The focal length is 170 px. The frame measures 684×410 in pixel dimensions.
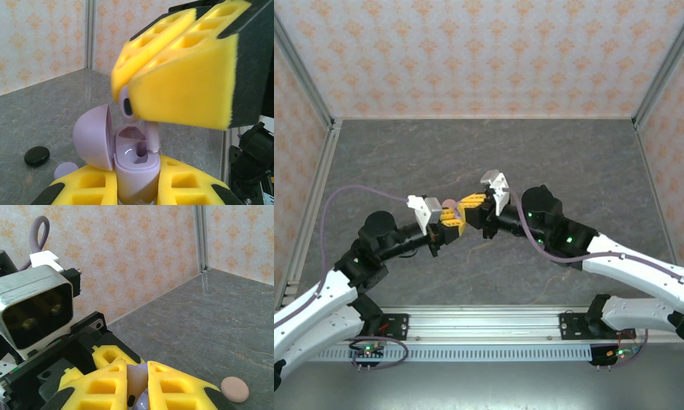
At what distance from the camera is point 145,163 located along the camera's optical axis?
6.7 cm

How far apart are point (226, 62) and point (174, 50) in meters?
0.02

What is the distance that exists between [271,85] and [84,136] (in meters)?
0.10

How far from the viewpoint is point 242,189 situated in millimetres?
393

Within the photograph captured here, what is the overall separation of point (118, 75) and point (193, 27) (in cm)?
3.7

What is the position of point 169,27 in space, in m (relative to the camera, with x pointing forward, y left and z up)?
(0.085, -0.018, 0.038)

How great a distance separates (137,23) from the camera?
73.1cm

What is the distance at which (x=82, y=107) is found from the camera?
0.58m

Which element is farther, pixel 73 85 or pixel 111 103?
pixel 73 85

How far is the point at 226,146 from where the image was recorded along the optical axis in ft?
1.74

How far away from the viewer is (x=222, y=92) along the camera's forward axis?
2.20 inches

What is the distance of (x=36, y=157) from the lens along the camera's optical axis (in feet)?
1.18

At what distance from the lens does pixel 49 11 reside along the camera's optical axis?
0.64 meters

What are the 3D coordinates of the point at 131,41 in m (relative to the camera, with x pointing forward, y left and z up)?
(0.093, 0.002, 0.034)

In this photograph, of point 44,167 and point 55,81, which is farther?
point 55,81

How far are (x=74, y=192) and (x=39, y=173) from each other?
365mm

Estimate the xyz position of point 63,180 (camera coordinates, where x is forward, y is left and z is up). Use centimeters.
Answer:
(6.4, 2.7, -2.9)

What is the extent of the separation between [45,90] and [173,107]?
0.67 meters

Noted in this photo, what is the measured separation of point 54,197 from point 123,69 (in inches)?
2.07

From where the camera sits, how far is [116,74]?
69 mm

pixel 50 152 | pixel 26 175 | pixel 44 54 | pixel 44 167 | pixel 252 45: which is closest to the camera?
pixel 252 45

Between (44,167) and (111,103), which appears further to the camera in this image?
(111,103)

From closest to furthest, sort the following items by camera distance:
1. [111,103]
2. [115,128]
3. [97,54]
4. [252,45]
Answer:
1. [252,45]
2. [115,128]
3. [111,103]
4. [97,54]
